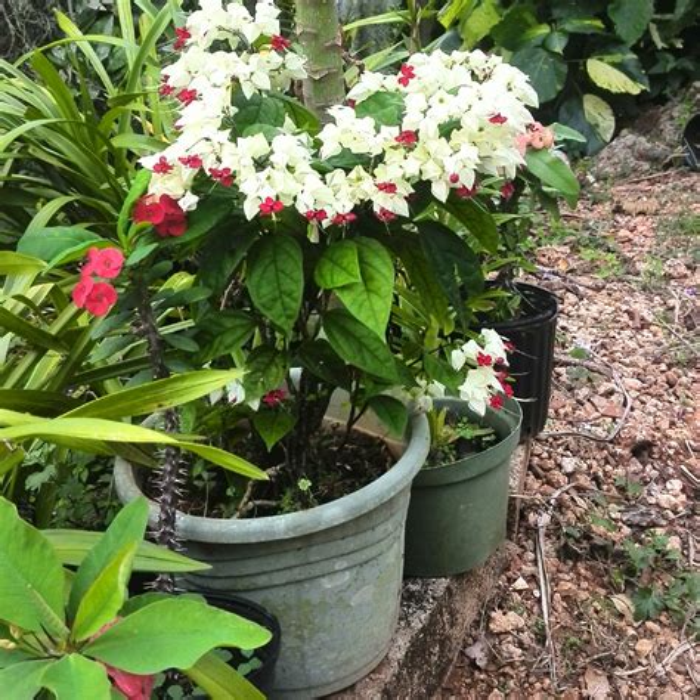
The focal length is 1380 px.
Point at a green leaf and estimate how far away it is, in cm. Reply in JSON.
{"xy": [173, 637], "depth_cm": 103.8}
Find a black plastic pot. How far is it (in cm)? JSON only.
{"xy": [244, 612], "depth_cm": 143.8}
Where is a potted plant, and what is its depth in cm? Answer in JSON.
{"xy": [513, 257], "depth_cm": 193.6}
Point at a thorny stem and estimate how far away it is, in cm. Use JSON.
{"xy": [169, 454], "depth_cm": 133.0}
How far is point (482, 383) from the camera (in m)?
1.52
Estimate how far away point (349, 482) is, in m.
1.61
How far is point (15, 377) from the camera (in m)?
1.51
